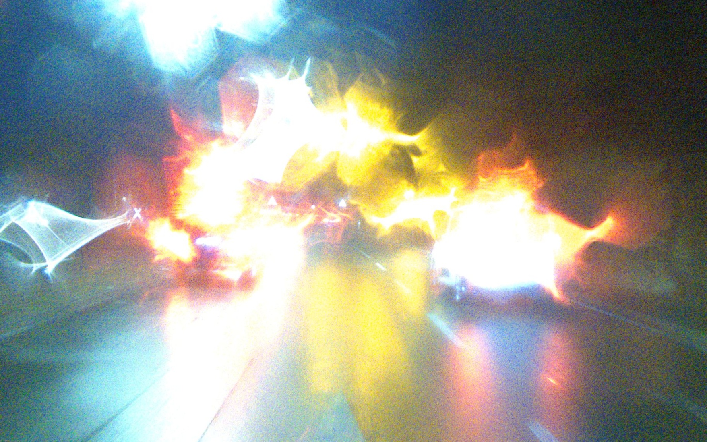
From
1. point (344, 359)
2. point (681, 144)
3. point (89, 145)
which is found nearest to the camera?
point (344, 359)

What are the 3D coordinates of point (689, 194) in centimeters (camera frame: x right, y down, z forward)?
(589, -45, 1128)

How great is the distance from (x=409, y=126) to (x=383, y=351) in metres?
44.6

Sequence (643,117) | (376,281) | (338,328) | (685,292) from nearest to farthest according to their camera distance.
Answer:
(338,328)
(685,292)
(376,281)
(643,117)

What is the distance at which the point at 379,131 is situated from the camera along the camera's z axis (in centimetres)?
3921

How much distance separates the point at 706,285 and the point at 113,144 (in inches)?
1743

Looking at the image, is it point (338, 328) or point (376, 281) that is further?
point (376, 281)

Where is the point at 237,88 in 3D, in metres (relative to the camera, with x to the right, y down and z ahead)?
(-5.18, -5.65, 29.27)

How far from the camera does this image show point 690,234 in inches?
432

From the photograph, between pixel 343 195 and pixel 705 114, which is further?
pixel 343 195

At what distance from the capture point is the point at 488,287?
1088cm

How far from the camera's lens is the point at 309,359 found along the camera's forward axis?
7193 mm

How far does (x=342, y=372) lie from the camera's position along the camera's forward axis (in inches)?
272

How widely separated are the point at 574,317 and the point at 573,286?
0.50 m

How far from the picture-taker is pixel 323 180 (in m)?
77.3

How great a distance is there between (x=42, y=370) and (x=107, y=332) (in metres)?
2.35

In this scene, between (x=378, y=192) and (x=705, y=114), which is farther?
(x=378, y=192)

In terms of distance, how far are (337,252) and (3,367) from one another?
232 ft

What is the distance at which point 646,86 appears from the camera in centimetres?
2486

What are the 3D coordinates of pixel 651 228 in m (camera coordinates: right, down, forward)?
(5.87, 0.13, 12.68)

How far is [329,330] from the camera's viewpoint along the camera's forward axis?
29.2 feet

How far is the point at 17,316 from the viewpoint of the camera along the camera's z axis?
9693 millimetres

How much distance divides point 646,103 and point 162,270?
19.3 m
